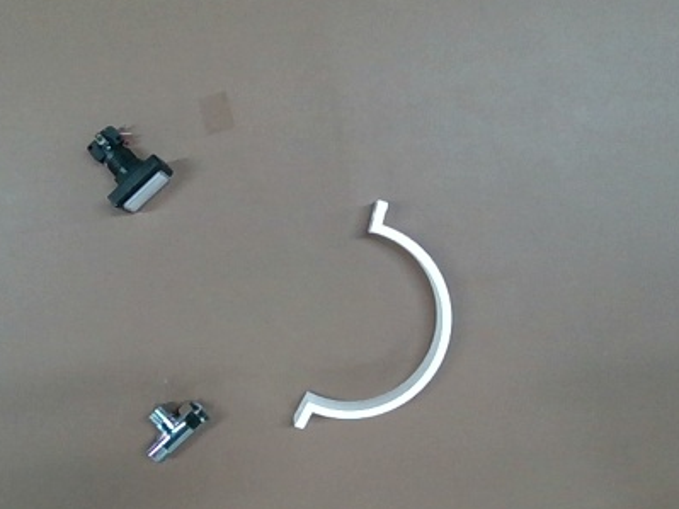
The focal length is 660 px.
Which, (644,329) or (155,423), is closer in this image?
(155,423)

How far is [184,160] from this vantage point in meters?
0.531

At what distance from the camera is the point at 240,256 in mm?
537

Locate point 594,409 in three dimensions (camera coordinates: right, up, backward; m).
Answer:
(0.211, -0.130, -0.562)

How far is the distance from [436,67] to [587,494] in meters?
0.375

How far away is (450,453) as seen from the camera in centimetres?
55.5

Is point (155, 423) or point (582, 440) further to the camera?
point (582, 440)

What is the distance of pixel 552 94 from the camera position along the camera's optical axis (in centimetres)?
55.0

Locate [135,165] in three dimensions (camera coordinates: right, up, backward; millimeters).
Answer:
(-160, 69, -512)

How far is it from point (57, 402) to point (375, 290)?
285 millimetres

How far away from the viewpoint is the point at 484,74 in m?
0.545

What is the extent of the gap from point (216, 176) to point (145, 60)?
10.7cm

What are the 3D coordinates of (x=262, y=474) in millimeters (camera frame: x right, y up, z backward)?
(-65, -187, -544)

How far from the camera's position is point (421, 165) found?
54.4 cm

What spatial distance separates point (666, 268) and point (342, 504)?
0.327 m

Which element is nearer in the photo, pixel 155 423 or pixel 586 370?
pixel 155 423

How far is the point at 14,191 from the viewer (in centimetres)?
52.1

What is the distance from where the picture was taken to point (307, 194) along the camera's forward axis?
1.767 ft

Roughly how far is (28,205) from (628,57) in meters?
0.490

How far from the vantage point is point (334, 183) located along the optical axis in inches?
21.26

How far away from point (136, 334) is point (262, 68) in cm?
23.7
